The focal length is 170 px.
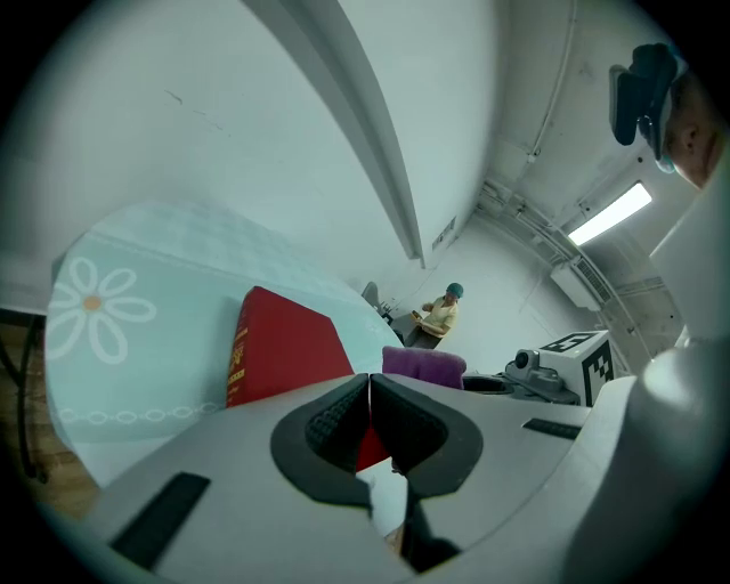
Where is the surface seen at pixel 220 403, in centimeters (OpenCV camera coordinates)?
(-14.9, 11.5, 12.5)

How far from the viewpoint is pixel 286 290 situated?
1.377ft

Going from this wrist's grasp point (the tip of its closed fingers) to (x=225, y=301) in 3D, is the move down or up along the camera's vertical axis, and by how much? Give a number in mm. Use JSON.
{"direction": "up", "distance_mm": 35}

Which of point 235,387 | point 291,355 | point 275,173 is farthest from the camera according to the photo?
point 275,173

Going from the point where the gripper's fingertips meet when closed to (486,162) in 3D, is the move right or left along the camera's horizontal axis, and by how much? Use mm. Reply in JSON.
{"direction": "right", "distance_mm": 1493}

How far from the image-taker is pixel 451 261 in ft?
9.40

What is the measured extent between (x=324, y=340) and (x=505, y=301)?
3250mm

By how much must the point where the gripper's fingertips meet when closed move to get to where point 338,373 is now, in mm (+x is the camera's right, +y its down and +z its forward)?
(-50, 69, 127)

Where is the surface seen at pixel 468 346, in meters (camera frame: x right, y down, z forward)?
(1.685, 0.928, 2.562)

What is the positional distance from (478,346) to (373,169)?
115.40 inches

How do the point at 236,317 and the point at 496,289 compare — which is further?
the point at 496,289

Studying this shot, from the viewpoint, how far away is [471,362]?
2.50 metres

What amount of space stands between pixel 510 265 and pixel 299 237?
3.29 metres

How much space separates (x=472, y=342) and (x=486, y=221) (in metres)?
2.21

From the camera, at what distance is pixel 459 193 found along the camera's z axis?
5.422ft

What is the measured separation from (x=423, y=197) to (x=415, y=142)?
0.51 metres

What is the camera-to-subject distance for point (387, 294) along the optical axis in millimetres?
2845

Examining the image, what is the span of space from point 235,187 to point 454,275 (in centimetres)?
307.7

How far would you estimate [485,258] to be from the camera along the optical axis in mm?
2662

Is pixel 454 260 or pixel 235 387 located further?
pixel 454 260

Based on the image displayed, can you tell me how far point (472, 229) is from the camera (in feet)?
9.18

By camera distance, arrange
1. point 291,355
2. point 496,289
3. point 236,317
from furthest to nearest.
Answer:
point 496,289 → point 236,317 → point 291,355

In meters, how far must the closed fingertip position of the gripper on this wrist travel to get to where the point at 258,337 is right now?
0.16

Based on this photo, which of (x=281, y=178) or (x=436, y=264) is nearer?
(x=281, y=178)

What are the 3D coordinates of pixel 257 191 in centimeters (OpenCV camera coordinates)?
(-42.7, -38.9, 55.1)

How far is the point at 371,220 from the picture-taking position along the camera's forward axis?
1230 millimetres

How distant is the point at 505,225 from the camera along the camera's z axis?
2480mm
